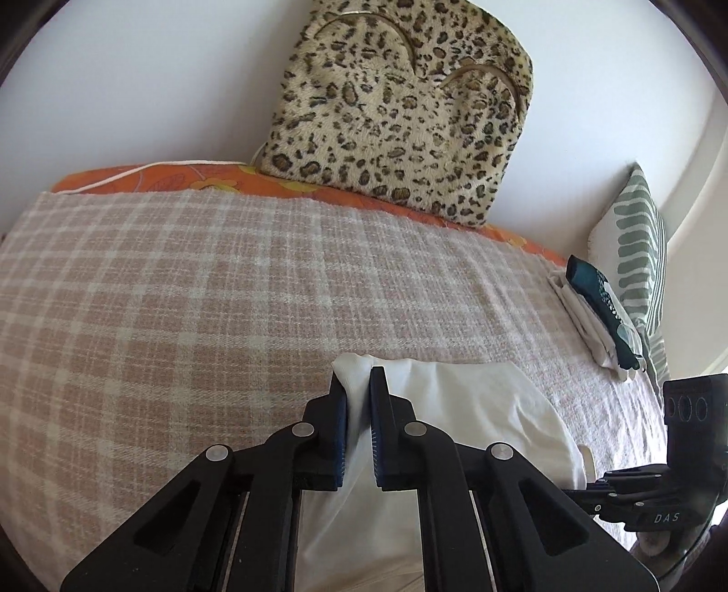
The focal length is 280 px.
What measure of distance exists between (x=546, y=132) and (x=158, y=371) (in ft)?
2.302

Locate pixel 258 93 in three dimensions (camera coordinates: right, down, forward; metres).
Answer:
(-0.143, -0.295, 0.293)

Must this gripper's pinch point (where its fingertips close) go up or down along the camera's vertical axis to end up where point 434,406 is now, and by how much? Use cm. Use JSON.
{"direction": "down", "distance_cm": 2.9}

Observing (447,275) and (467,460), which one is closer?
(467,460)

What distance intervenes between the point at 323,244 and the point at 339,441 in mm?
211

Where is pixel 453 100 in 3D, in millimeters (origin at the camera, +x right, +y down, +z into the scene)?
(134, -290, 307)

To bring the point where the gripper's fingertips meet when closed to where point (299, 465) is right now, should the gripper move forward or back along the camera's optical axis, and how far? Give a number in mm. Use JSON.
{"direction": "back", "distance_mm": 67}

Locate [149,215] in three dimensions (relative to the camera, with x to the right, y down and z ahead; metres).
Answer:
(-0.208, -0.087, 0.209)

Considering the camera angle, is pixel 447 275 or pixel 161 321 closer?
pixel 161 321

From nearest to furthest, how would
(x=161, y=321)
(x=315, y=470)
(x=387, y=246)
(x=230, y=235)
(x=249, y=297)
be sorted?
(x=315, y=470), (x=161, y=321), (x=249, y=297), (x=230, y=235), (x=387, y=246)

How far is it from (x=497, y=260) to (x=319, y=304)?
289mm

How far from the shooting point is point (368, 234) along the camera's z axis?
0.295m

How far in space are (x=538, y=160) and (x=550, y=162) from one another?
4.1 centimetres

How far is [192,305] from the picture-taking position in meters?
0.171

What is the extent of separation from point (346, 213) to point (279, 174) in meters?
0.108

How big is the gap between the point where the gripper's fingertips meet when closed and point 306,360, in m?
0.059

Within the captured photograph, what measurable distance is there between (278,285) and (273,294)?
0.011 metres

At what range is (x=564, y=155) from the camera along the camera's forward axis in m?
0.448

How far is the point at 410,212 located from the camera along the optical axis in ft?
1.237

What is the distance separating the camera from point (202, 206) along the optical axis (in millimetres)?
239

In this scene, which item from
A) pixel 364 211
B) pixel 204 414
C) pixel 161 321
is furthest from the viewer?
pixel 364 211

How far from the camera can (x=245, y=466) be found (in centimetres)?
6.2

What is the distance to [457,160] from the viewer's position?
0.358 m

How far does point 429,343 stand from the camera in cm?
22.4

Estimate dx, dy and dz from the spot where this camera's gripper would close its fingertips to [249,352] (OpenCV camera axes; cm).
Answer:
(-7.0, -0.3, 3.6)

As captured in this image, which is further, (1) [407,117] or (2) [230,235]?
(1) [407,117]

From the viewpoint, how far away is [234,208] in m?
0.252
